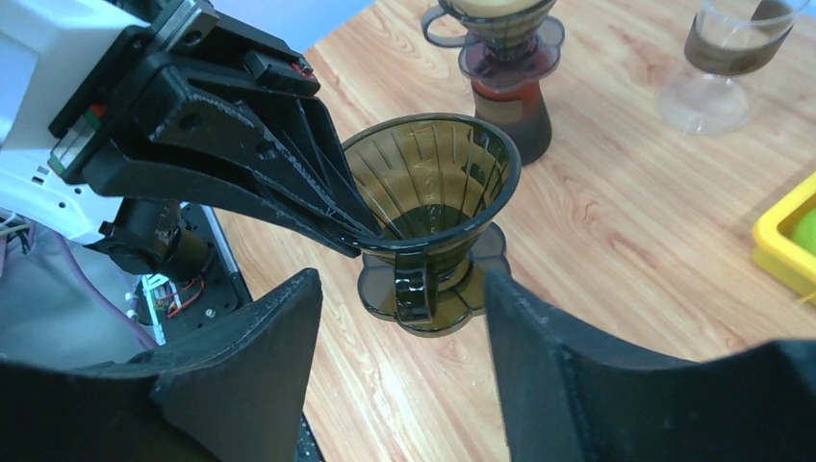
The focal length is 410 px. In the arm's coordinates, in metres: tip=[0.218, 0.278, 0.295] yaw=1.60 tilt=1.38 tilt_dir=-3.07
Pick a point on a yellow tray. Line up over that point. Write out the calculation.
Yellow tray: pixel (783, 259)
Going straight down, the gripper lands at: (414, 310)
Error right in the image: about 0.248 m
Error up in the image: about 0.073 m
Image right, in the arm's axes = (cos(yaw), sin(yaw)) = (cos(1.60), sin(1.60)) = (-0.029, 1.000)
Image up, in the arm's axes = (-sin(yaw), cos(yaw)) = (-1.000, -0.029)
Move = error right * image right + error up * image up = 0.248 * (-0.029, 1.000) + 0.073 * (-1.000, -0.029) = (-0.080, 0.246) m
Target = tip + move = (0.218, 0.278) + (-0.080, 0.246) = (0.138, 0.524) m
Distance to move = sqrt((-0.080)^2 + 0.246^2) = 0.259 m
Lined up before the move (within 0.02 m)? 0.259 >= 0.02, so no
